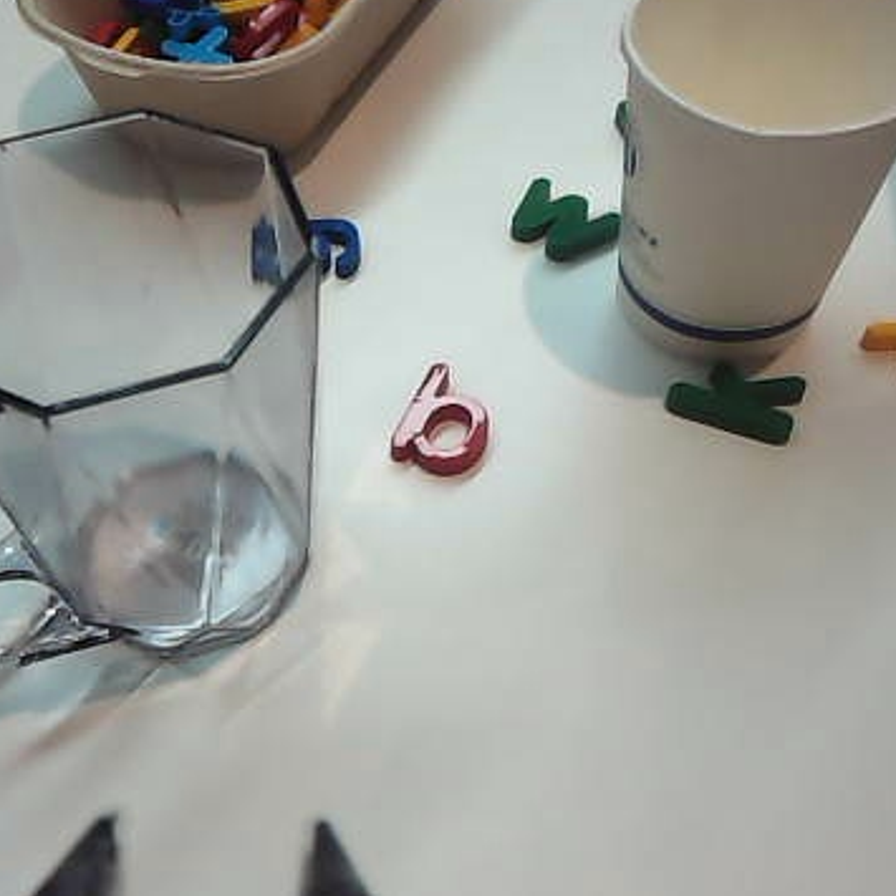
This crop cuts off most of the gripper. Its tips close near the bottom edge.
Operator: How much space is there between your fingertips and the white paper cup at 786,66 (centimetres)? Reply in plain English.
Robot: The white paper cup at 786,66 is located 27.3 centimetres from the end effector's fingertips.
